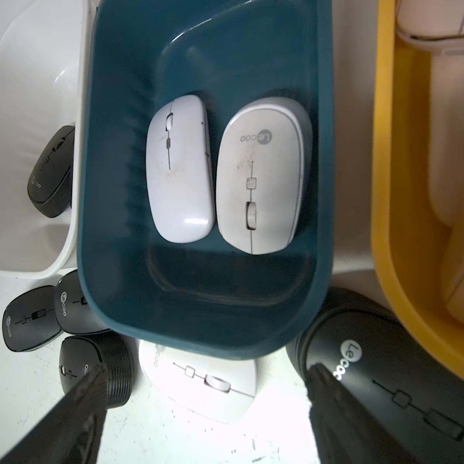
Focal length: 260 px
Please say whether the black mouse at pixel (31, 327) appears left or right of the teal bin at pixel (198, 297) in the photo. left
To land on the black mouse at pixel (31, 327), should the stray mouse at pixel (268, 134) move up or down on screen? down
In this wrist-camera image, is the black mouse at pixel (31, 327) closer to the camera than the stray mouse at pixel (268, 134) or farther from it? farther
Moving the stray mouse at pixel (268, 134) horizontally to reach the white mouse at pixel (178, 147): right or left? left
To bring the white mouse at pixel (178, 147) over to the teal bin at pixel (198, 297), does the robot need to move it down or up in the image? down
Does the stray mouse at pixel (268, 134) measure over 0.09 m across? no
